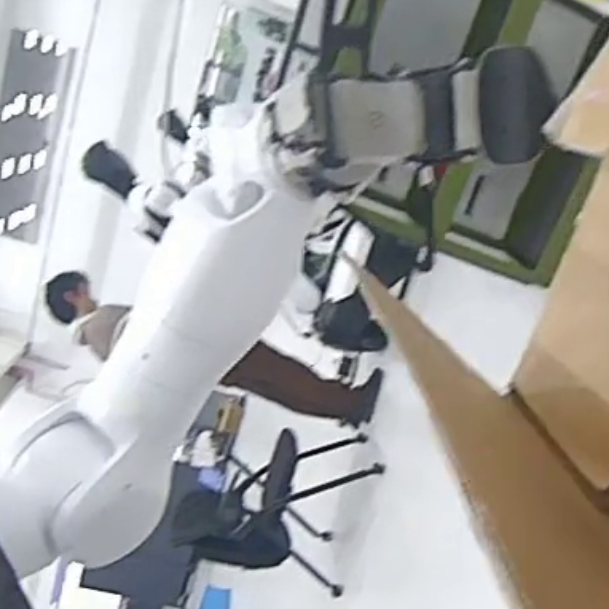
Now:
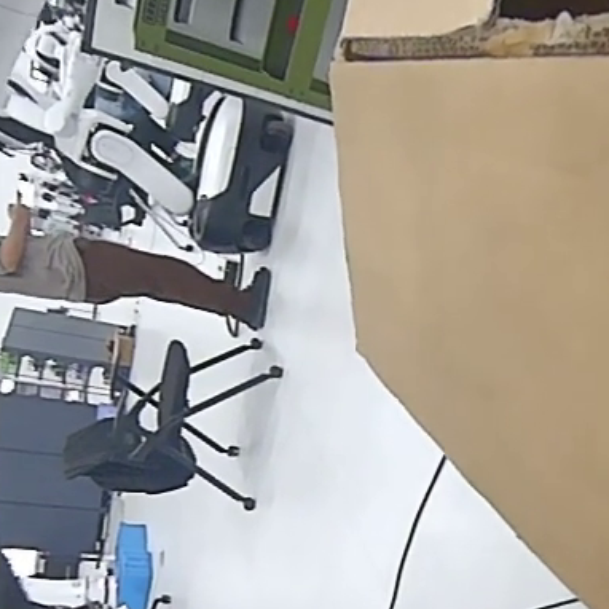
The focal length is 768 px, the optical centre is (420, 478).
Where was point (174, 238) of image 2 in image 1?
[296, 326]
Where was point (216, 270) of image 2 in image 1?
[332, 368]
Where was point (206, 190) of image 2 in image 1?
[333, 294]
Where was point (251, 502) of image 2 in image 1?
[339, 589]
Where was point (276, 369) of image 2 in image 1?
[378, 466]
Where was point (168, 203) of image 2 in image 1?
[295, 297]
